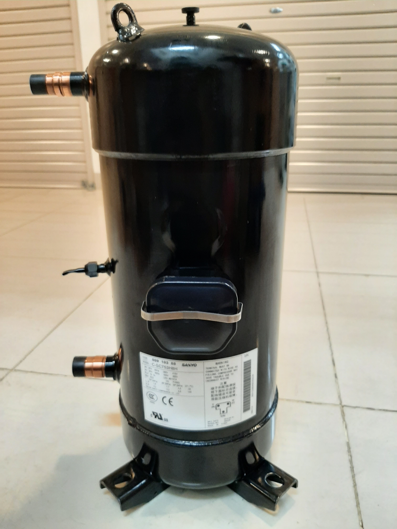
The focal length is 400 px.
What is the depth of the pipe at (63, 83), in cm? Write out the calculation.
Endpoints: (29, 84), (90, 84)
True size ≈ 6.7 cm
Apparent size = 90 − 29 = 61 px
Depth = focal length × true size / apparent size = 400 × 6.7 / 61 = 43.9 cm
